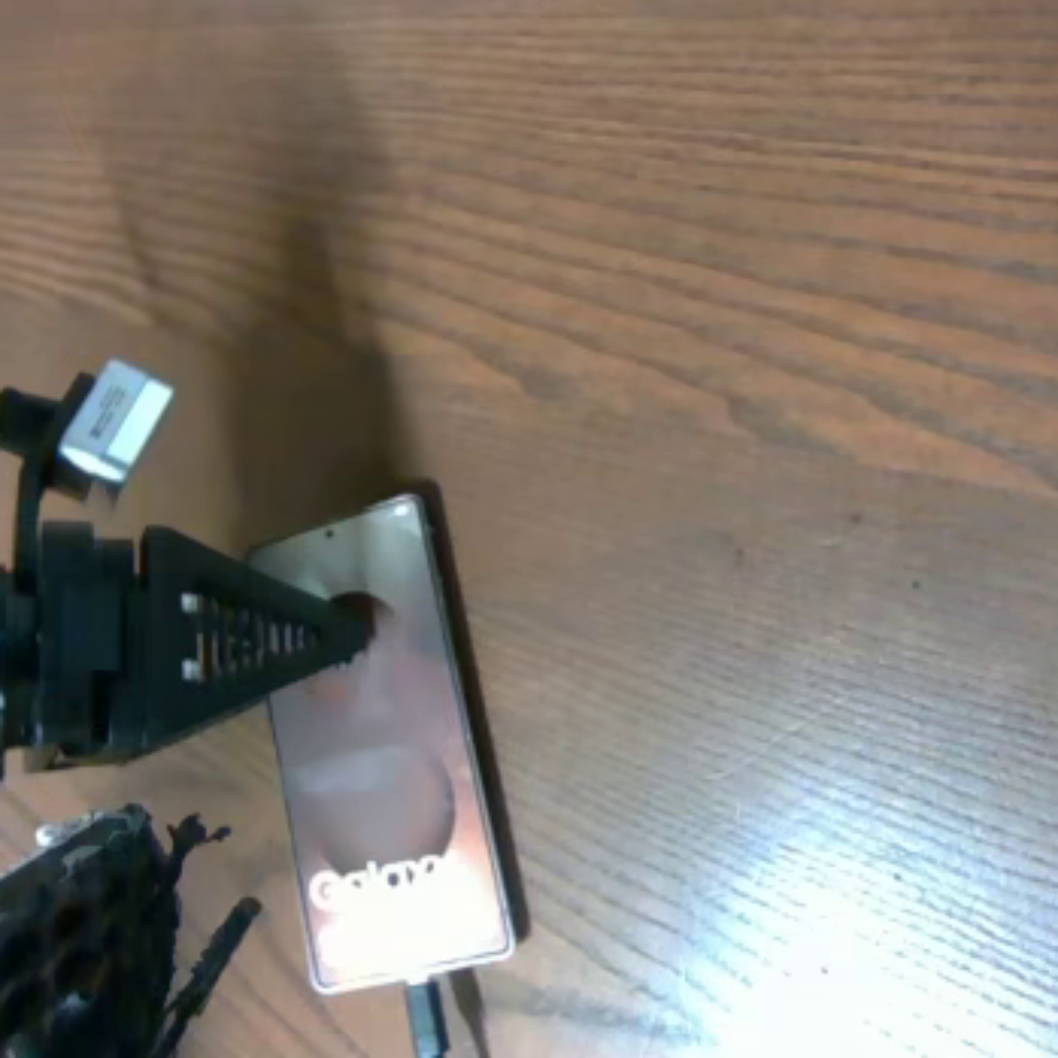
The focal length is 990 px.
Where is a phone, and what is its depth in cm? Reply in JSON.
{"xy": [404, 892], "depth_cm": 34.6}
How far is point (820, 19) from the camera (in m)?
0.30
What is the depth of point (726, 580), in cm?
30.4
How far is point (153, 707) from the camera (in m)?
0.28
